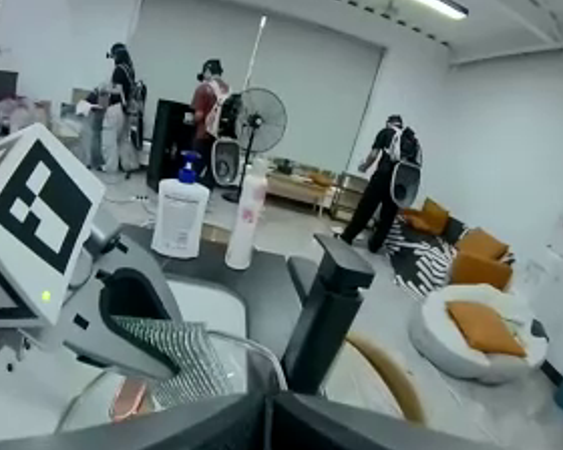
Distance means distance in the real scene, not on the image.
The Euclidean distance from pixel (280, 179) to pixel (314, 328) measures 12.3 ft.
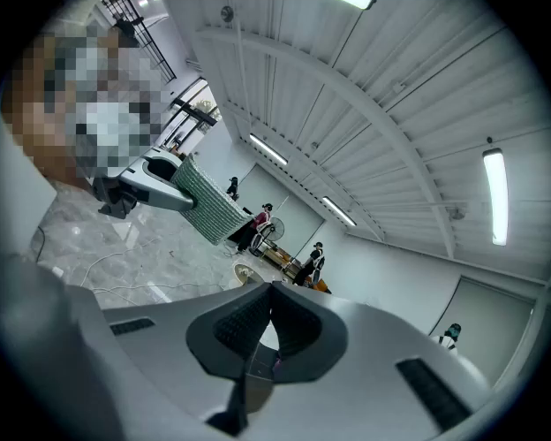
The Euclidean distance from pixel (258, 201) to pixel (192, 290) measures 11.9 ft.
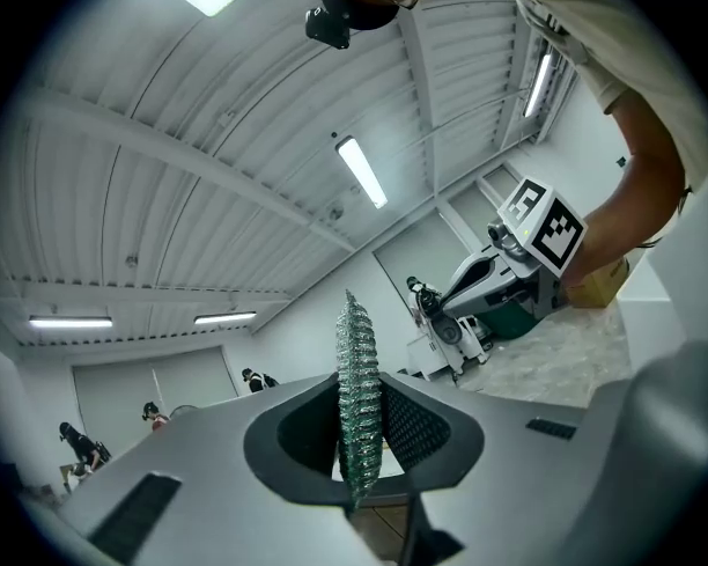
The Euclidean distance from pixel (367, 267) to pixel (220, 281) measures 8.7 ft.
